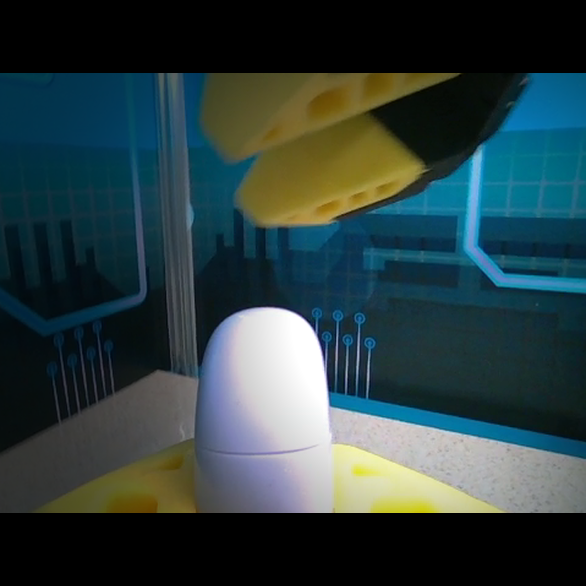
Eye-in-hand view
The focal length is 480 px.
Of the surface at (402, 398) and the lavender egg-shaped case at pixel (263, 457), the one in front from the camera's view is the lavender egg-shaped case at pixel (263, 457).
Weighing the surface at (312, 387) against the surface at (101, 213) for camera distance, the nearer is the surface at (312, 387).
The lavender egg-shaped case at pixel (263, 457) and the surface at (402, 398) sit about 744 millimeters from each other.
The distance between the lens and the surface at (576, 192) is 615 millimeters.
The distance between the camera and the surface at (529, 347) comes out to 676 millimeters.
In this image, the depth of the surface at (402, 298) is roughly 735 millimeters.
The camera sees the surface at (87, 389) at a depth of 731 millimeters.
